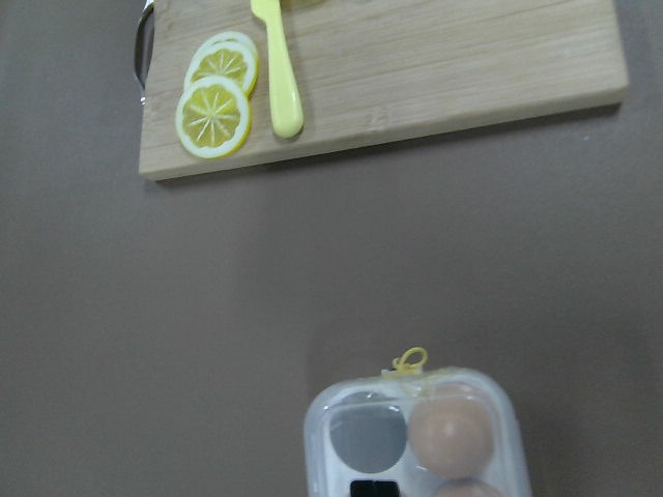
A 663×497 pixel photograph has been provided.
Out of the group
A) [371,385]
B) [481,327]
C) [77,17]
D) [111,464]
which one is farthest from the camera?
[77,17]

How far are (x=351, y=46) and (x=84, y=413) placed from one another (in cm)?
33.3

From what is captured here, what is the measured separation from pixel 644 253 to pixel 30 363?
444 mm

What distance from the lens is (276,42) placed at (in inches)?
13.50

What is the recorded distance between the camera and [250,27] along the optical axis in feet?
1.190

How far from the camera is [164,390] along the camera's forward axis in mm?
343

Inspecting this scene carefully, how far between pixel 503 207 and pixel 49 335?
0.357m

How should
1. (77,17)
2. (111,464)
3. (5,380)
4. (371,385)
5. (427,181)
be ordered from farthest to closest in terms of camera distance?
(77,17) > (5,380) > (111,464) > (427,181) > (371,385)

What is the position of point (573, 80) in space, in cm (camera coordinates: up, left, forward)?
(10.0, -14.4, 28.7)

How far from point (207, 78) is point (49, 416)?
0.284m

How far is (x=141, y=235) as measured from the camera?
1.236ft

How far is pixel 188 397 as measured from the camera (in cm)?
33.7

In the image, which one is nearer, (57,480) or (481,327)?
(481,327)

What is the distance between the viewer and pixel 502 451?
248 mm

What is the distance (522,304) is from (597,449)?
8.6 centimetres

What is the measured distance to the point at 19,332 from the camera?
0.392 m

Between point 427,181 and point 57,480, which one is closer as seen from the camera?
point 427,181

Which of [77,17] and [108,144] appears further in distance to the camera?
[77,17]

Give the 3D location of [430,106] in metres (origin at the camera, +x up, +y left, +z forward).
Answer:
(0.091, -0.063, 0.311)

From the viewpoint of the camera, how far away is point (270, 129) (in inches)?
13.24

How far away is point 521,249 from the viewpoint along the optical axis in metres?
0.293

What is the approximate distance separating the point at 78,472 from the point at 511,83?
15.88 inches

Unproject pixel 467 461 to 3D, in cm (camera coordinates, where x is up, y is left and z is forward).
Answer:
(-10.8, -6.8, 24.1)
